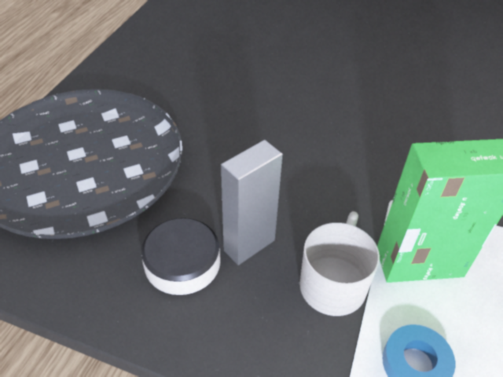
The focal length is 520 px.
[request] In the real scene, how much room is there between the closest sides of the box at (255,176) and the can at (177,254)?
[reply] 7 millimeters
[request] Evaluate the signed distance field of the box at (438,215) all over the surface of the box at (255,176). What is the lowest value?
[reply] 119 millimeters
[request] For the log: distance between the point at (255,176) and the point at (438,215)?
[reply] 178 millimeters
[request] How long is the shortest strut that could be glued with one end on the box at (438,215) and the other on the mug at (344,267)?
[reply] 22 millimeters
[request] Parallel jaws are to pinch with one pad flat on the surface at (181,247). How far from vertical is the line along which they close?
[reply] 0 degrees
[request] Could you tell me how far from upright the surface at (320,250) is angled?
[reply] 1 degree
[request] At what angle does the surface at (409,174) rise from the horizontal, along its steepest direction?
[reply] 90 degrees
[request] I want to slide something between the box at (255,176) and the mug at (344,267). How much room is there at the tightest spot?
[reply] 50 millimeters
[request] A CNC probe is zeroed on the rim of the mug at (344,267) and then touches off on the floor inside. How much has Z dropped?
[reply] 62 millimeters
